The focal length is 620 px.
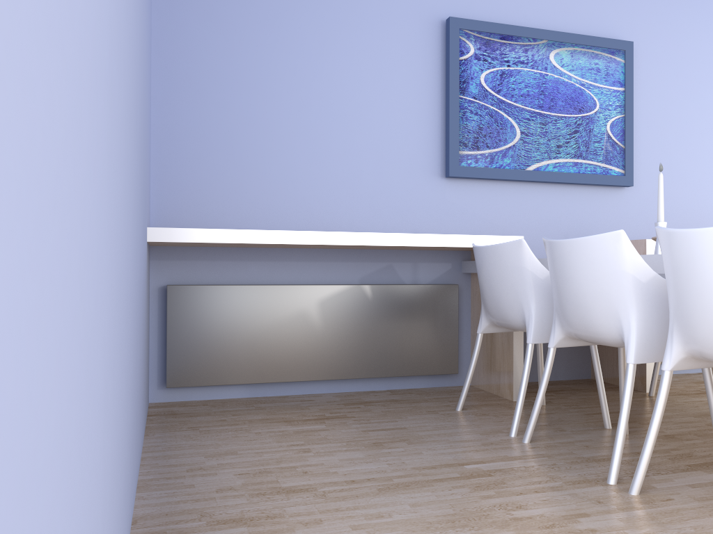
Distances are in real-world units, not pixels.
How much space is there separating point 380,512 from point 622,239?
1125mm

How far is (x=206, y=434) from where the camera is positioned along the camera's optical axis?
2.46 m

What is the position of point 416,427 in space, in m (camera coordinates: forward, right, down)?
(2.59, 0.25, 0.68)

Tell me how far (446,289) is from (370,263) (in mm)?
451

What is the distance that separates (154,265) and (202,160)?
586 millimetres

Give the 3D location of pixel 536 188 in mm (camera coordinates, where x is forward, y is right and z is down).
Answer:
(3710, 1081, -475)

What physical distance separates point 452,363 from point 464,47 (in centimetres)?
179

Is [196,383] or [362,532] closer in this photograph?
[362,532]

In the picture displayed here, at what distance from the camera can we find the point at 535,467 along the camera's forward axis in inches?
81.3

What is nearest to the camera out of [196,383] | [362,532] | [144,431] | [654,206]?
[362,532]

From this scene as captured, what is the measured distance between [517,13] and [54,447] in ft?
12.4

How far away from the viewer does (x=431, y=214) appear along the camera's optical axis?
3507 millimetres

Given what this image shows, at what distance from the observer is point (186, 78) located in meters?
3.12

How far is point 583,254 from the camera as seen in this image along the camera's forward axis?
2079 mm

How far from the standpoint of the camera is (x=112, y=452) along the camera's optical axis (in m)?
1.02

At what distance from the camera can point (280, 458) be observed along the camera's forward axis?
84.8 inches

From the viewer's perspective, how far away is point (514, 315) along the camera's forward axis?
261 centimetres

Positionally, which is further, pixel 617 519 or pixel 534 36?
pixel 534 36

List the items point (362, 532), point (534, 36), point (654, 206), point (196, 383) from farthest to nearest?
point (654, 206) → point (534, 36) → point (196, 383) → point (362, 532)

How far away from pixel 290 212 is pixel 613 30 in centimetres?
238

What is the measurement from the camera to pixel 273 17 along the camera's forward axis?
3.25 meters

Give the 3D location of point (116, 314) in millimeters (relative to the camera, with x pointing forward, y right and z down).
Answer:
(1086, -422, 84)

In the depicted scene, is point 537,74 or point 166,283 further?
point 537,74
